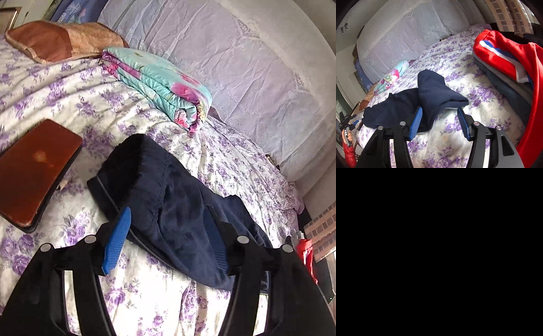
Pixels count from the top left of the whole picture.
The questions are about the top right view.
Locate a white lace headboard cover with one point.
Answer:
(413, 32)

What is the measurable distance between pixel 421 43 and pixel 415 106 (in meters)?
0.751

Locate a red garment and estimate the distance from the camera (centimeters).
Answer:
(503, 60), 12.9 centimeters

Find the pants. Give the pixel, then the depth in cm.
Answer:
(434, 93), 15.7 cm

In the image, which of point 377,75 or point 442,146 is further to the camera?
point 377,75

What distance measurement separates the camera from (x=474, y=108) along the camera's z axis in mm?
150

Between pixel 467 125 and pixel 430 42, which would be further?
pixel 430 42

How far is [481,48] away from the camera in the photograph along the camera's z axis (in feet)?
0.637

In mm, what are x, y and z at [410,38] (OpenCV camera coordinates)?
(-333, -564, 732)

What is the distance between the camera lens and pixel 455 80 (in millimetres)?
263

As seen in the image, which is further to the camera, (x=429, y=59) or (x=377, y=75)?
(x=377, y=75)

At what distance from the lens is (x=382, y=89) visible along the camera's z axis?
68.3 centimetres

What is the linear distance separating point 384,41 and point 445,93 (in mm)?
1140

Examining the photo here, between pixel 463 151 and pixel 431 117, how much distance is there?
0.079 metres

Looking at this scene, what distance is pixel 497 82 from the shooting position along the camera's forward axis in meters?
0.141

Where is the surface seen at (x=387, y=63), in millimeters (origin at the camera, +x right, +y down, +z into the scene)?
(-754, -354, 926)

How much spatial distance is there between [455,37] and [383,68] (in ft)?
3.533

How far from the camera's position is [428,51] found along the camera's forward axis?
726mm

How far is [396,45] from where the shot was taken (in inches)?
30.93

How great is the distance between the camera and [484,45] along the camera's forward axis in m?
0.195
